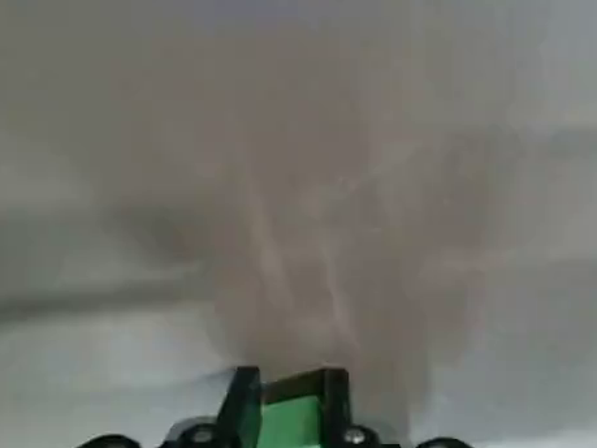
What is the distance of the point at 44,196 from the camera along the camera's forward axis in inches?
5.16

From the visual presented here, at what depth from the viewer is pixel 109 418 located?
16.4cm

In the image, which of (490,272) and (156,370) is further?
(156,370)

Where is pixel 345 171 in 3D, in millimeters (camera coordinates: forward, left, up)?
(124, -12, 13)

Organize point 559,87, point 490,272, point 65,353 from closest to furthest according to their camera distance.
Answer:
point 559,87, point 490,272, point 65,353

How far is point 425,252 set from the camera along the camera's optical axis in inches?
5.18

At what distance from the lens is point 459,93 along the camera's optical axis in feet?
0.373

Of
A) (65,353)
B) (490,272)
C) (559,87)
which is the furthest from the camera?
(65,353)

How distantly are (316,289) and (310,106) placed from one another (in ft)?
0.164

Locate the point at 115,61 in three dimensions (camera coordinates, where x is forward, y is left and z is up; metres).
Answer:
(0.116, 0.041, 0.037)

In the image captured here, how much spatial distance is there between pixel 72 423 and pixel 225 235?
89 millimetres

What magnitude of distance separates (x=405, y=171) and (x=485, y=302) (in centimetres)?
4.6

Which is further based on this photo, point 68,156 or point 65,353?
point 65,353

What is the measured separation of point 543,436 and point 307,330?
0.283 feet

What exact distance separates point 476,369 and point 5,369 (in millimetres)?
143

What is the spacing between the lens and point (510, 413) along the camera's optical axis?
15.4cm

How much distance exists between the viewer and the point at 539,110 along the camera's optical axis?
11.4cm

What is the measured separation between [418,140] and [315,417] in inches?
3.31

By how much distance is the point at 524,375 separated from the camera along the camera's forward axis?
14.7cm

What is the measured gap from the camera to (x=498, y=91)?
0.113 metres

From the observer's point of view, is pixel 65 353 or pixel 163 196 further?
pixel 65 353

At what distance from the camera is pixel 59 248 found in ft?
0.451

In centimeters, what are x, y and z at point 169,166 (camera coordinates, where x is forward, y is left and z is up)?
(12.6, 3.1, 1.4)
